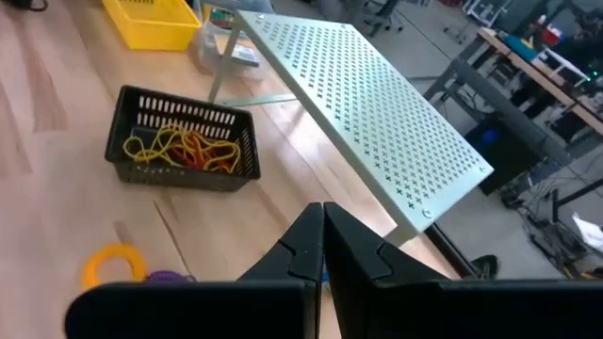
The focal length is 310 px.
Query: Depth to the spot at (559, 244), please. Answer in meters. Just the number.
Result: 2.620
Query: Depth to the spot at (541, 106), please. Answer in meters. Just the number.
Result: 3.076
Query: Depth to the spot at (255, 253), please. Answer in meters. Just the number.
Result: 0.349
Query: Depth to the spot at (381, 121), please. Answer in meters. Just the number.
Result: 0.355
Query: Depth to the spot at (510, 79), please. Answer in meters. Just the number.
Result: 3.085
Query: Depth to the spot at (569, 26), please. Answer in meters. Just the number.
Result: 2.617
